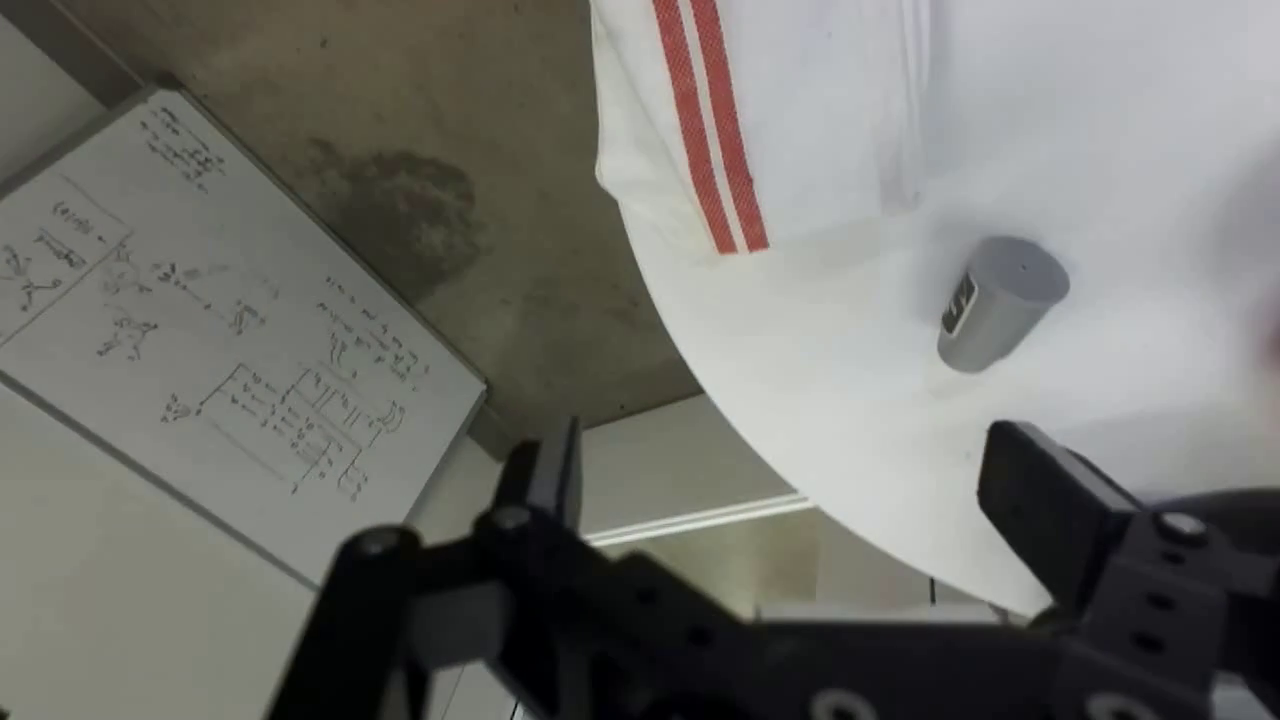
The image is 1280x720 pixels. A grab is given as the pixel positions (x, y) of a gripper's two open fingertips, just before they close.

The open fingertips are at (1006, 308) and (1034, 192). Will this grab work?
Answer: No

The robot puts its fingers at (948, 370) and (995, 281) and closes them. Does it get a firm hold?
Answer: No

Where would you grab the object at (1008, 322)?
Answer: [[921, 295], [1050, 320]]

